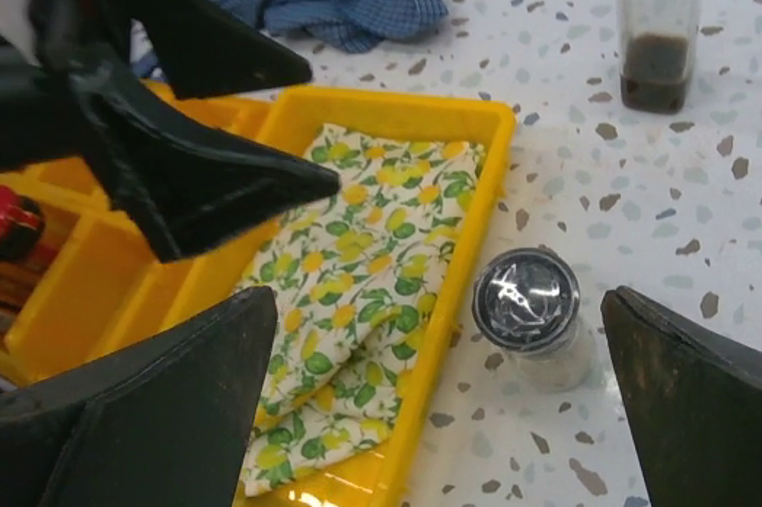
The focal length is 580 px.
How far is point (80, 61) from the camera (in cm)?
18.5
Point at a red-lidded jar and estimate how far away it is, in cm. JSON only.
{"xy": [8, 230], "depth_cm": 50.5}
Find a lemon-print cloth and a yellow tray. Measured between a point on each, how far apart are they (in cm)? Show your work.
Lemon-print cloth: pixel (353, 264), depth ≈ 48.2 cm
Yellow tray: pixel (104, 297), depth ≈ 57.2 cm
Difference in the image plane ≈ 26.9 cm
Depth difference = 57.2 - 48.2 = 9.0 cm
Distance = √(difference in the image plane² + depth difference²) = √(26.9² + 9.0²) = 28.4 cm
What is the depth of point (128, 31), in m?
0.251
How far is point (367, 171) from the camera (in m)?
0.544
